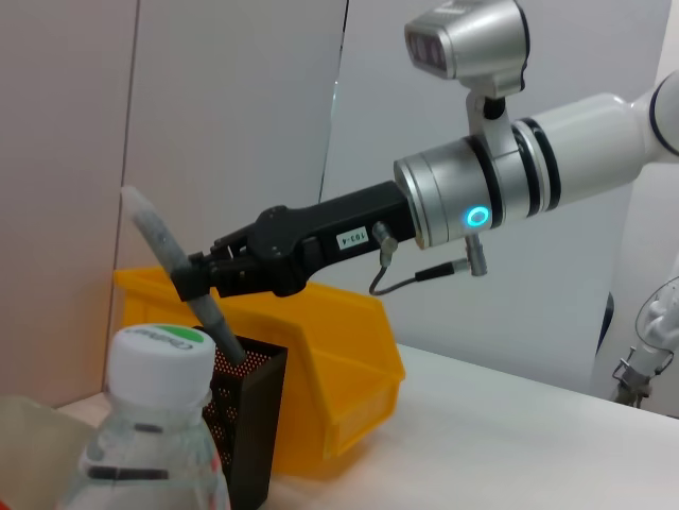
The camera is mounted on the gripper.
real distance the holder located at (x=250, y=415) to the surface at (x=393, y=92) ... 61 centimetres
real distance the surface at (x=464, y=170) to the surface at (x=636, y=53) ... 53 centimetres
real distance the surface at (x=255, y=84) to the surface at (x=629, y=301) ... 198 centimetres
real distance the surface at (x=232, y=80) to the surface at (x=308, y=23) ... 18 centimetres
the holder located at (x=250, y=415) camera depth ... 39 centimetres
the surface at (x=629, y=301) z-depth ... 230 centimetres
